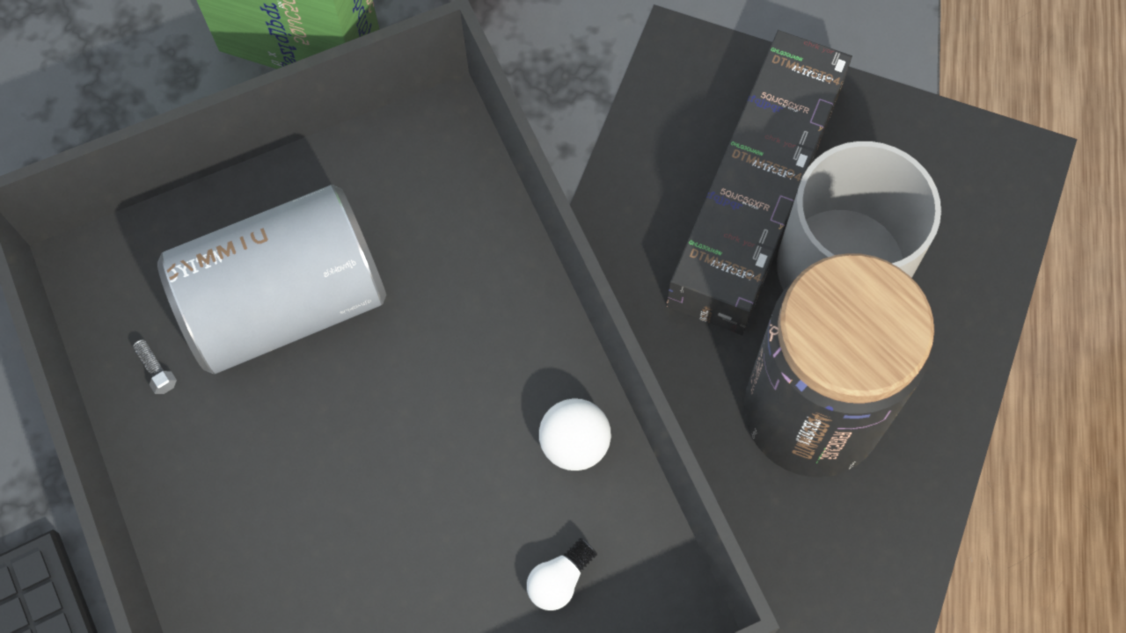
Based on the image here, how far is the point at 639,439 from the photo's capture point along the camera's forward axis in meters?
0.827

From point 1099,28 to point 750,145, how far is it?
3.257 feet

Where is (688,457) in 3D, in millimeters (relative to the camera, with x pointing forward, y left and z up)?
(749, -65, -73)

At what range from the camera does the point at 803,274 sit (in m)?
0.706

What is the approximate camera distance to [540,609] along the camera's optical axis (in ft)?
2.603

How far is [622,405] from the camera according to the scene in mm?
834

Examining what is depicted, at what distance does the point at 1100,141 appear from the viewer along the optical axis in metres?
1.622

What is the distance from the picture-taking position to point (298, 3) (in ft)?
2.720

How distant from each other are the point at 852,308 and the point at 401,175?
1.032 ft

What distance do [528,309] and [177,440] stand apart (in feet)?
0.705

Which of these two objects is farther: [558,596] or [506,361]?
[506,361]

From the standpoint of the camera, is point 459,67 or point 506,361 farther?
point 459,67

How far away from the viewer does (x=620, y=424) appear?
0.830 m

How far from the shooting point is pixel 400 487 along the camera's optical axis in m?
0.819

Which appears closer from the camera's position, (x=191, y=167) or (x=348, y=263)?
(x=348, y=263)

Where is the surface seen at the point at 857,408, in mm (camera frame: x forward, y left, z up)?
(701, -142, -44)

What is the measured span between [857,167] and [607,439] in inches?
8.23
